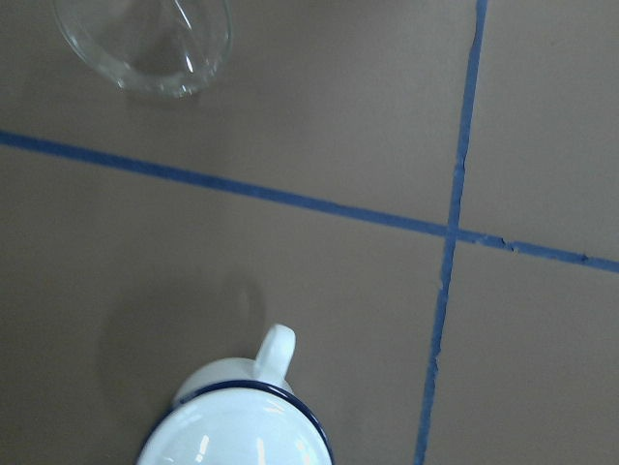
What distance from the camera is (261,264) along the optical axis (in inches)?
13.85

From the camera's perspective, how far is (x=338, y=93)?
36.9 centimetres

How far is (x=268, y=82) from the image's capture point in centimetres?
36.0

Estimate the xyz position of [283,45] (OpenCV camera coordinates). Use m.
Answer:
(-0.021, -0.153, 0.363)

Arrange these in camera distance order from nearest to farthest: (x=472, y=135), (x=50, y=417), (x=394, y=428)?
1. (x=50, y=417)
2. (x=394, y=428)
3. (x=472, y=135)

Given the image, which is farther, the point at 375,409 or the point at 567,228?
the point at 567,228

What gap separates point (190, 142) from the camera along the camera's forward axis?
348mm

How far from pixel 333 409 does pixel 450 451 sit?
106 mm

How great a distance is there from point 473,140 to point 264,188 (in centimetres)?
18.4

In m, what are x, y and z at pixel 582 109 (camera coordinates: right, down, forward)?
(0.247, -0.112, 0.405)

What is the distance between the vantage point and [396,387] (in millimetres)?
364

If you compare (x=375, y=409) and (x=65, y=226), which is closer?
(x=65, y=226)

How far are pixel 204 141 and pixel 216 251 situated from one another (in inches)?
3.38

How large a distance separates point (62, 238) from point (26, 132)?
0.273ft

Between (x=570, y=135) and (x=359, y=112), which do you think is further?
(x=570, y=135)

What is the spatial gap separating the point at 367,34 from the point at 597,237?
271mm

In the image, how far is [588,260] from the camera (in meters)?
0.398

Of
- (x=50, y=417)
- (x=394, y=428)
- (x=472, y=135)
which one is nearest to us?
(x=50, y=417)

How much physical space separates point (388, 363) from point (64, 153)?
298 mm

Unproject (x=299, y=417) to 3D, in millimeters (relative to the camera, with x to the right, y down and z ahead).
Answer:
(-6, 101, 247)

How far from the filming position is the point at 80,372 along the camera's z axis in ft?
1.071

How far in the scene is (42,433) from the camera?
32.0 cm

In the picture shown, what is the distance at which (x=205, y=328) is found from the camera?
343mm
